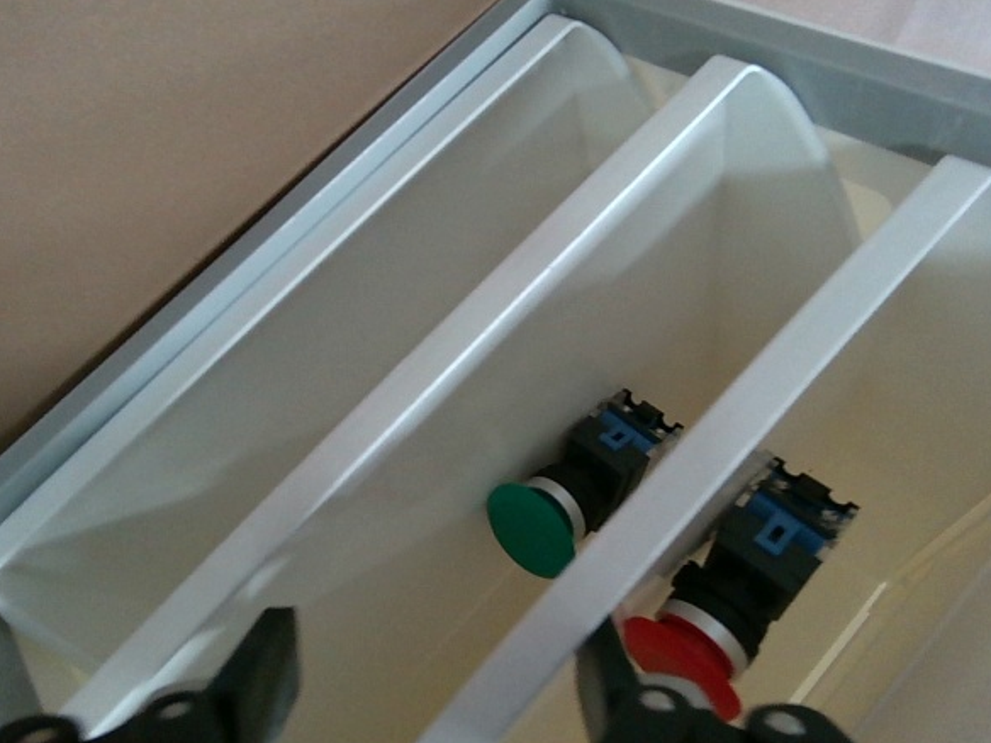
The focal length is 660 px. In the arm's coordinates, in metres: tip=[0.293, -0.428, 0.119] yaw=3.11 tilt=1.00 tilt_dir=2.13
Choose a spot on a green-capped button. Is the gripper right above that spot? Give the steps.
Green-capped button: pixel (535, 528)
Where the gripper would land: (359, 544)
Offset right in the picture ≈ 0.055 m
Offset up in the picture ≈ -0.038 m (measured in the arm's xy plane; from this camera angle, the point appears above the landing spot)
Picture right, in the arm's axes = (cos(yaw), sin(yaw)) = (cos(3.11), sin(3.11)) = (-1.000, 0.032)
Picture up, in the arm's axes = (-sin(yaw), cos(yaw)) = (-0.032, -1.000)
Move = offset right * picture right + offset up * picture up = 0.055 * (-1.000, 0.032) + (-0.038) * (-0.032, -1.000) = (-0.054, 0.040) m
Target = tip + move = (0.293, -0.428) + (-0.054, 0.040) = (0.239, -0.388) m
Distance to move = sqrt((-0.054)^2 + 0.040^2) = 0.067 m
Lined up (within 0.02 m)? 0.067 >= 0.02, so no
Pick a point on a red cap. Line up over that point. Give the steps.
Red cap: pixel (688, 652)
Where the gripper would land: (359, 544)
Offset right in the picture ≈ 0.060 m
Offset up in the picture ≈ -0.038 m
Picture right, in the arm's axes = (cos(yaw), sin(yaw)) = (cos(3.11), sin(3.11)) = (-1.000, 0.032)
Picture up, in the arm's axes = (-sin(yaw), cos(yaw)) = (-0.032, -1.000)
Move = offset right * picture right + offset up * picture up = 0.060 * (-1.000, 0.032) + (-0.038) * (-0.032, -1.000) = (-0.059, 0.040) m
Target = tip + move = (0.293, -0.428) + (-0.059, 0.040) = (0.234, -0.388) m
Distance to move = sqrt((-0.059)^2 + 0.040^2) = 0.071 m
Already lined up (within 0.02 m)? 0.071 >= 0.02, so no
